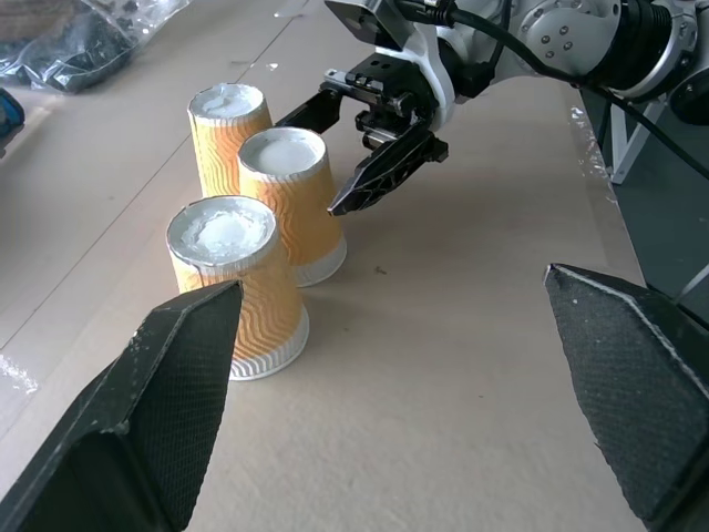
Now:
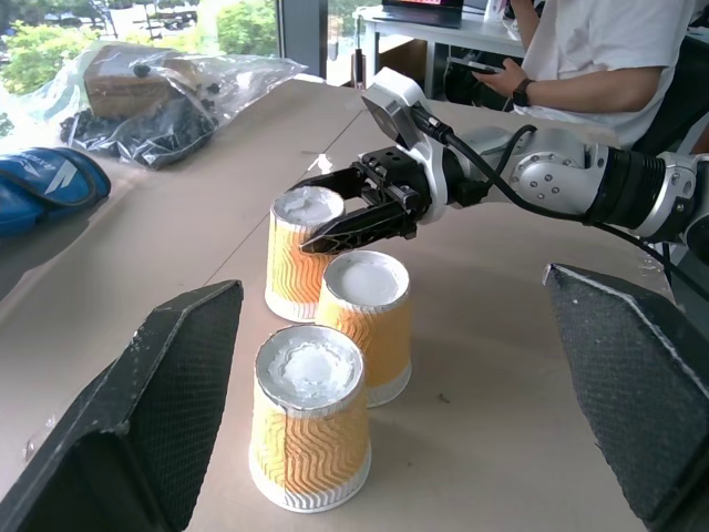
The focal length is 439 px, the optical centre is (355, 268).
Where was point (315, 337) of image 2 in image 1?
[228, 206]
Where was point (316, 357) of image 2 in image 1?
[230, 223]
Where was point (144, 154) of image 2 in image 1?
[56, 76]
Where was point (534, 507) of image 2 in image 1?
[464, 350]
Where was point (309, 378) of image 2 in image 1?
[223, 241]
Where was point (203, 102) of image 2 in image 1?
[118, 20]
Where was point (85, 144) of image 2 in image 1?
out of view
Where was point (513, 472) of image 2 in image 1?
[445, 325]
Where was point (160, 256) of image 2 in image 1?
[86, 176]
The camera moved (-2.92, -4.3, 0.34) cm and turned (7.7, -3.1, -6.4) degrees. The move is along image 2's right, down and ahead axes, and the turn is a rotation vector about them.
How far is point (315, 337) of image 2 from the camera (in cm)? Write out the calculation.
In image 1: (228, 206)
Lens distortion: small
With the camera's turn undone = (228, 206) rotated by (-7.7, 3.1, 6.4) degrees = (259, 254)
Parallax in y = 254 - 337 = -83 px
Pixels from centre = 254 - 268 = -14 px
Depth = (focal length · move down - pixels from centre · move ahead) / parallax = (439 · (-4.3) - (-14) · 0.34) / (-83) = (-1887.7 - (-4.76)) / (-83) = -1882.94 / (-83) = 22.7 cm
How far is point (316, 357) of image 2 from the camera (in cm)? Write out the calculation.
In image 1: (230, 223)
Lens distortion: small
With the camera's turn undone = (230, 223) rotated by (-7.7, 3.1, 6.4) degrees = (258, 270)
Parallax in y = 270 - 357 = -87 px
Pixels from centre = 270 - 268 = 2 px
Depth = (focal length · move down - pixels from centre · move ahead) / parallax = (439 · (-4.3) - 2 · 0.34) / (-87) = (-1887.7 - 0.68) / (-87) = -1888.38 / (-87) = 21.7 cm
